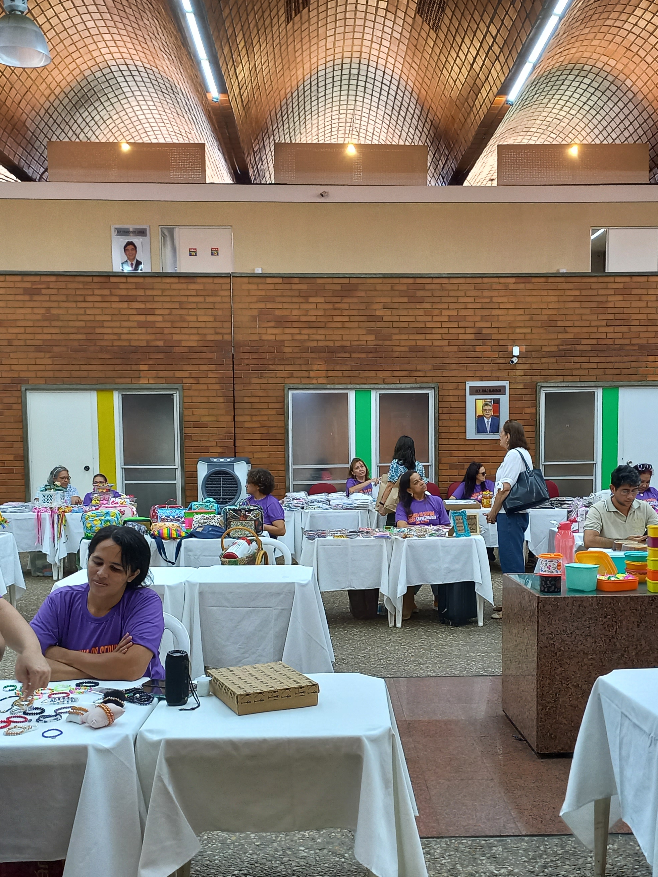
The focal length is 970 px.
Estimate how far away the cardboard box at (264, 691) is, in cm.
300.6
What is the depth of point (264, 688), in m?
2.975
